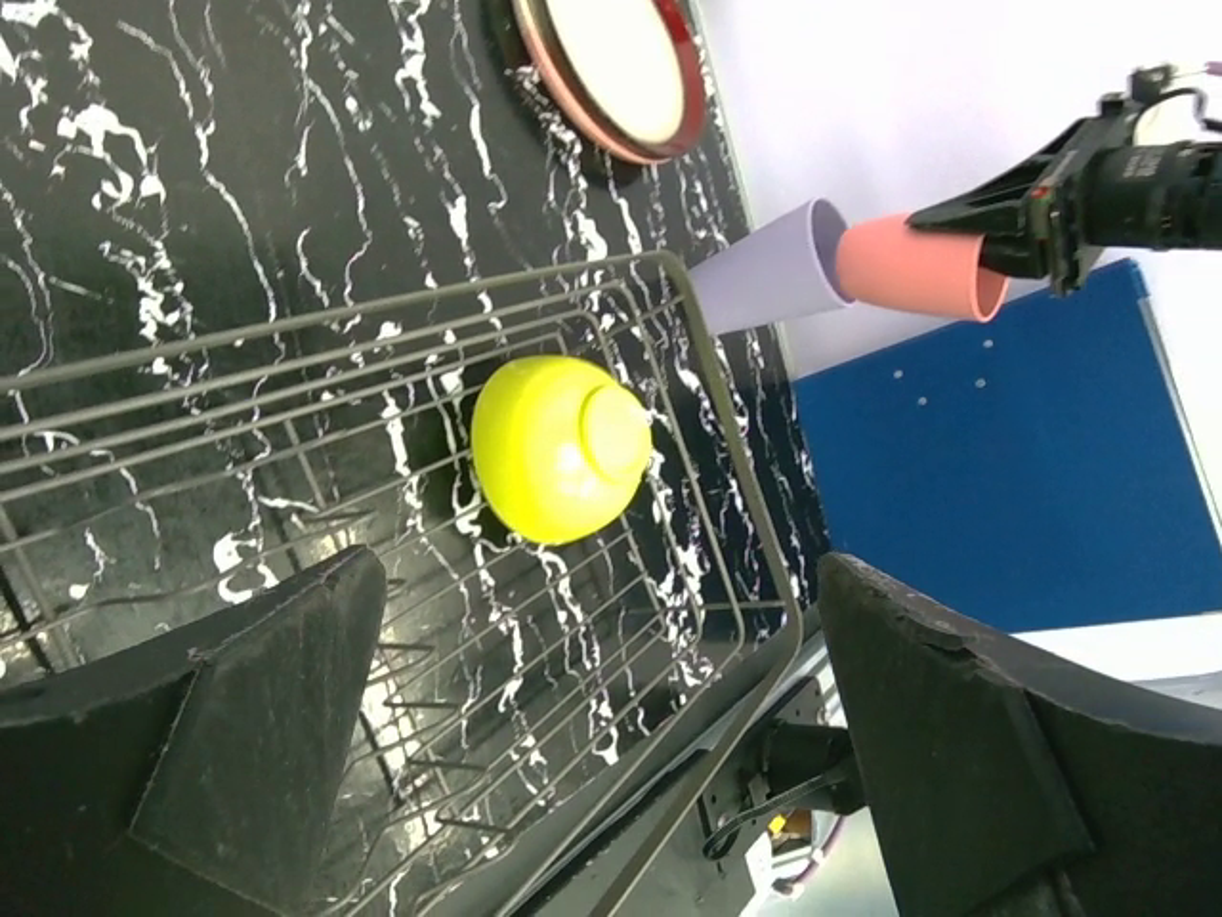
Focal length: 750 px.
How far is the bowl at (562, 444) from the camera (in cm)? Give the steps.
Physical size ≈ 10.3 cm
Opposite edges: (561, 356), (561, 543)
Apparent size = 543 - 356 = 187 px
Depth = focal length · physical size / apparent size = 750 · 10.3 / 187 = 41.3 cm
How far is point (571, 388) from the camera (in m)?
0.400
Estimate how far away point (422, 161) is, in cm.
44.5
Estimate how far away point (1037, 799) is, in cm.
7.4
